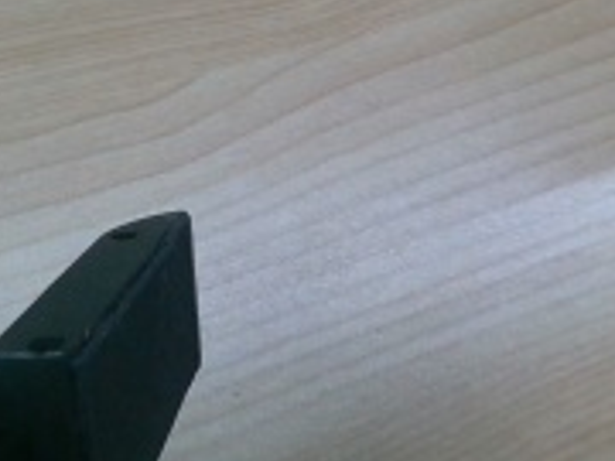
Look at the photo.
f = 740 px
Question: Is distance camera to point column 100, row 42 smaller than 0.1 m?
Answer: nope

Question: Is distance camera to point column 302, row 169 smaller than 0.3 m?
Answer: yep

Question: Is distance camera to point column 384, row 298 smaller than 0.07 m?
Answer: nope

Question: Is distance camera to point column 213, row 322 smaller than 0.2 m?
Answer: yep

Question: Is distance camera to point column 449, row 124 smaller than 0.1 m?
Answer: nope

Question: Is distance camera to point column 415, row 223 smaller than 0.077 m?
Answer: nope

